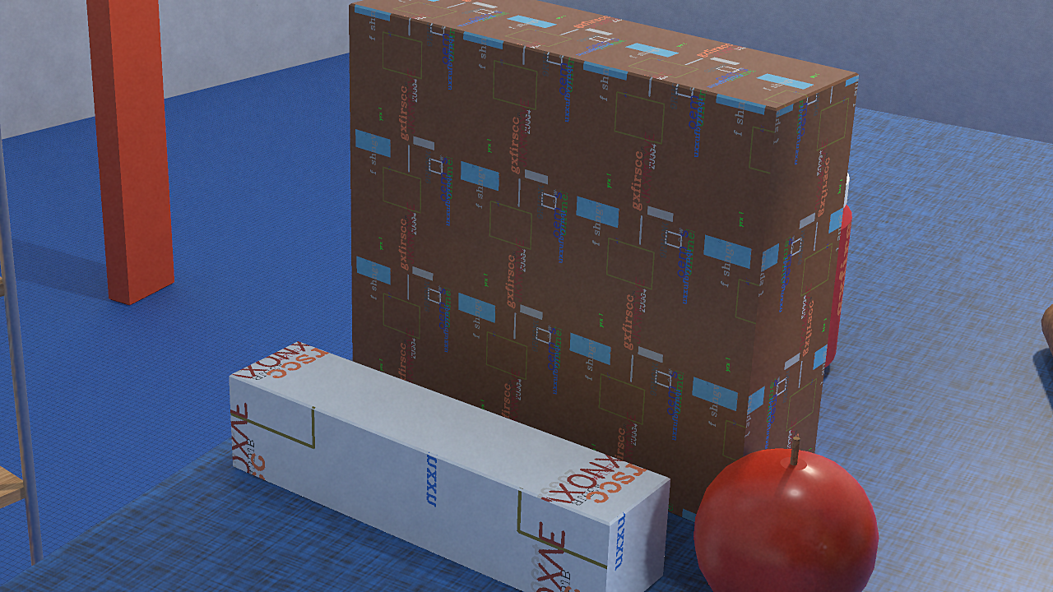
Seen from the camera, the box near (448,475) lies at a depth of 62.6 centimeters.
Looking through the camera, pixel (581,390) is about 68.7 centimeters away.
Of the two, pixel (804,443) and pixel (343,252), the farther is pixel (343,252).
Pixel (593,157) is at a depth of 64.6 centimeters.
